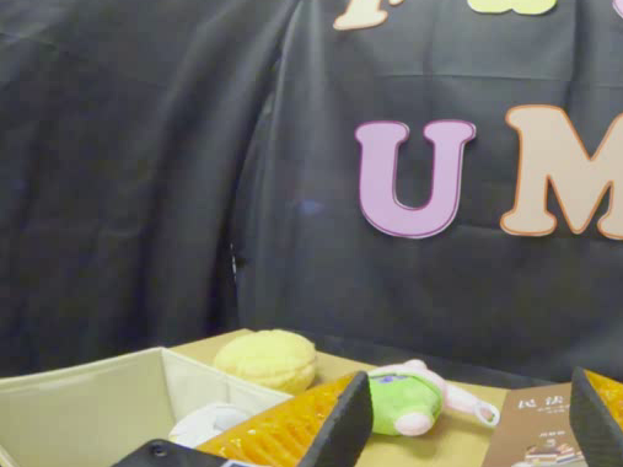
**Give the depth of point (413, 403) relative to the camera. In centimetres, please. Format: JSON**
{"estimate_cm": 44.0}

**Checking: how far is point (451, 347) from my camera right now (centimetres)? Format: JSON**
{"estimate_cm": 84.0}

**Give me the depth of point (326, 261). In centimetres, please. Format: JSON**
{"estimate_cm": 101.7}

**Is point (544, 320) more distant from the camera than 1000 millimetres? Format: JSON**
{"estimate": false}

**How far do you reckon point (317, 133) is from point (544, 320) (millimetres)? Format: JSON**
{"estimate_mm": 775}

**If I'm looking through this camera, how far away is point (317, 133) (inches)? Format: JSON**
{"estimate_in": 41.6}

